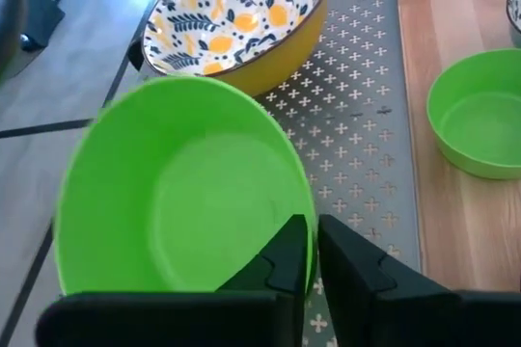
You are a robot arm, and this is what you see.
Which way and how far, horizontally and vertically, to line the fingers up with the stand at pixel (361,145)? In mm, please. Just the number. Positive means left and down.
(-32, -13)
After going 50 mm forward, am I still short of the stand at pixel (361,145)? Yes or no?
Yes.
